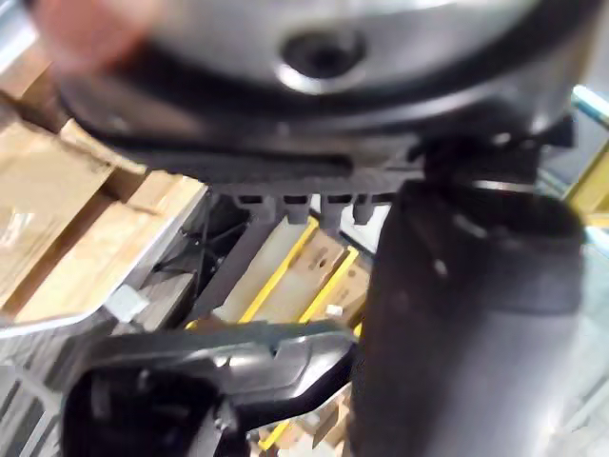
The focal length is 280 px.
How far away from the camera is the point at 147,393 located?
0.422ft

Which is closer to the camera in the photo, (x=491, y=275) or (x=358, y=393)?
(x=491, y=275)

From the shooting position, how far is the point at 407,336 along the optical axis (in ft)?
0.187

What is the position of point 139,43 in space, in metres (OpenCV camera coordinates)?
(-0.025, -0.028, 0.039)

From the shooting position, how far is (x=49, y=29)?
38 mm

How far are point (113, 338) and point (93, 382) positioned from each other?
0.062 feet

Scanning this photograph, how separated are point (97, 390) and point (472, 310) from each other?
0.153 m

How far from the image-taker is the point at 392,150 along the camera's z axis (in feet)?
0.178

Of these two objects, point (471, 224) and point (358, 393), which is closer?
point (471, 224)

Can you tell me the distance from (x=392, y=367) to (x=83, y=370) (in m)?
0.137

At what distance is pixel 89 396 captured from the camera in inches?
4.78

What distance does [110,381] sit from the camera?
125 mm

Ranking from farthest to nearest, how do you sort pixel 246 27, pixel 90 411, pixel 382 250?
pixel 90 411, pixel 382 250, pixel 246 27

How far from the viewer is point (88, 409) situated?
11.9 centimetres

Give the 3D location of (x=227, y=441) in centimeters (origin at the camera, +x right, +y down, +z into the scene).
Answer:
(-3.6, 7.8, 11.1)

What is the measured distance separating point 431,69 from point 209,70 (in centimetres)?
3.3

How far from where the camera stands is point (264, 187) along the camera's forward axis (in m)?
0.077

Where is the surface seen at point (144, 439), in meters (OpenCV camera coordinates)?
(-0.075, 0.084, 0.121)

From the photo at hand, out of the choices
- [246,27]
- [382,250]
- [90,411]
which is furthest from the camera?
[90,411]

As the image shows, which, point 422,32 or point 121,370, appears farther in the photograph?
point 121,370

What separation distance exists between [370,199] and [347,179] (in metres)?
0.030

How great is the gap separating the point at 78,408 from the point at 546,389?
163mm

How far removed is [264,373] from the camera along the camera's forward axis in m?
0.113
